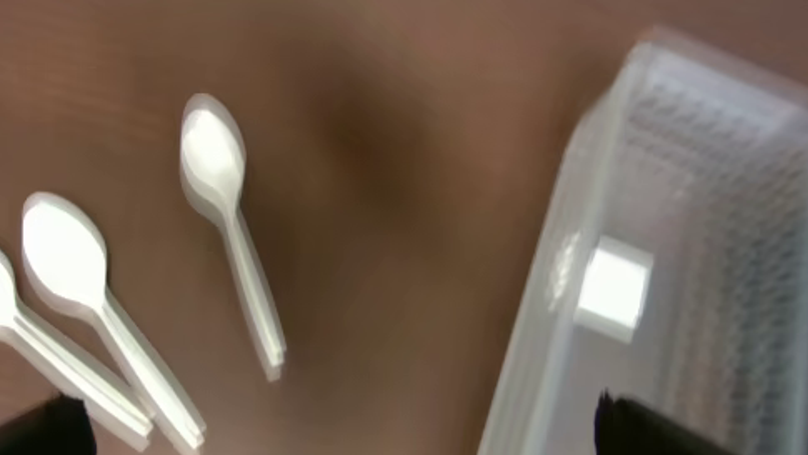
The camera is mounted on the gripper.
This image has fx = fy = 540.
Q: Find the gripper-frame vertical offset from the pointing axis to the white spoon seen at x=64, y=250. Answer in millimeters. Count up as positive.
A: -78
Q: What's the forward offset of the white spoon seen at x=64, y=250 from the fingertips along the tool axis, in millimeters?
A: 213
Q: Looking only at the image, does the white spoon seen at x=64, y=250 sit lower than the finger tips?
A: no
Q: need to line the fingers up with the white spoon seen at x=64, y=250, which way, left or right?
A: left
